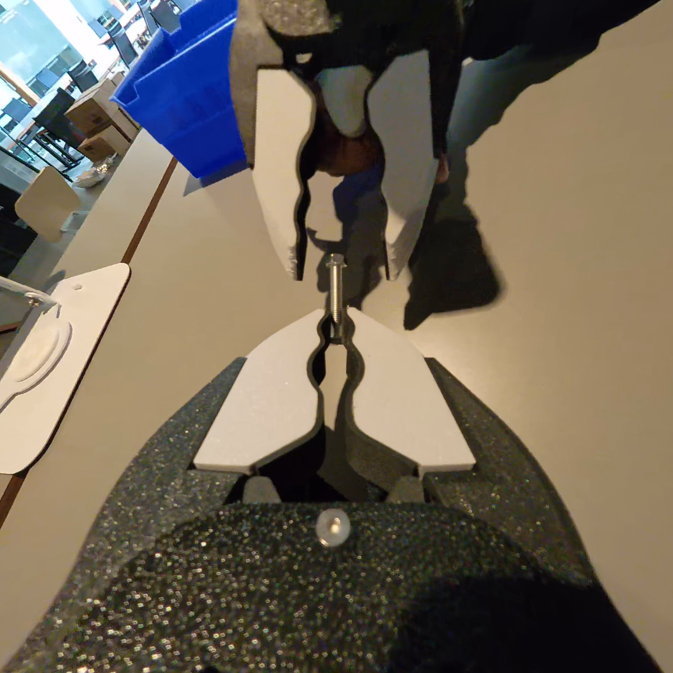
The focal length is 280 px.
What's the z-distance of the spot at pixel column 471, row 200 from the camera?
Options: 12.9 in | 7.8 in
7.8 in

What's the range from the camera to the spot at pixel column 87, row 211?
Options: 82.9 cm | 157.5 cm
157.5 cm

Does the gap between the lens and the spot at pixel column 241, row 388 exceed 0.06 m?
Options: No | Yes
Yes

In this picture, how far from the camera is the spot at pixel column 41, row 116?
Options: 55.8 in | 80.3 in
80.3 in

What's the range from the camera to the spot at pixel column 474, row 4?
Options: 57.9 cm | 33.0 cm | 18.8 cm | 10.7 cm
18.8 cm

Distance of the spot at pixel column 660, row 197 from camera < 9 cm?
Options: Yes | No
No

